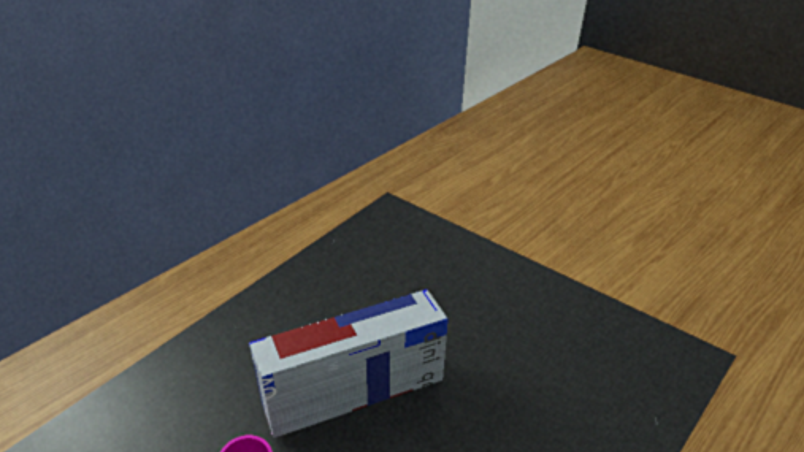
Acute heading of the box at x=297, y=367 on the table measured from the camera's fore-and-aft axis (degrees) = 65
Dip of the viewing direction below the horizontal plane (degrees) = 37
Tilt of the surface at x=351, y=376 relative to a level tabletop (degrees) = 90
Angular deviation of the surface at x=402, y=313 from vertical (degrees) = 90
